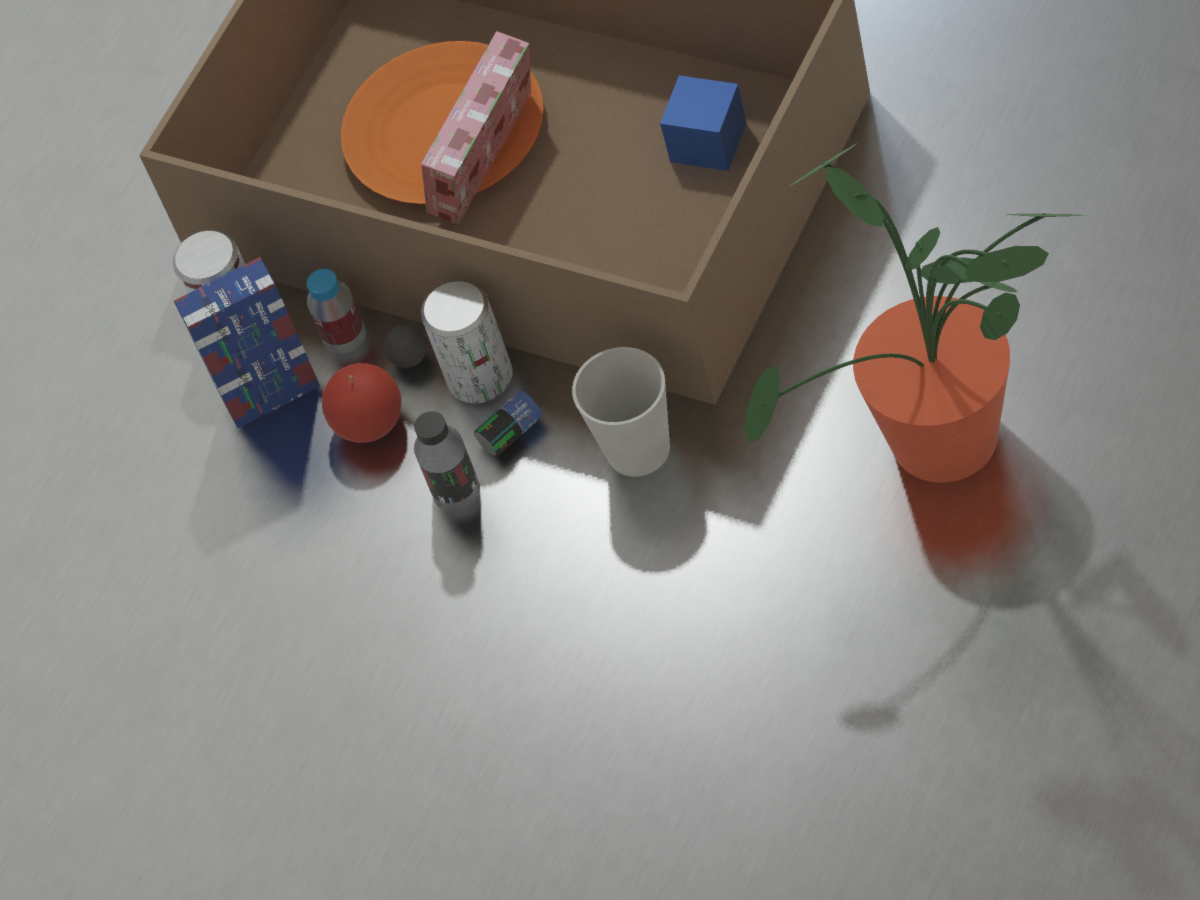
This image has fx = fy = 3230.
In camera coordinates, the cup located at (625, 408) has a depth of 10 feet.
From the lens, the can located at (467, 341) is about 10 feet away.
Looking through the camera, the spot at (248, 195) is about 10 feet away.
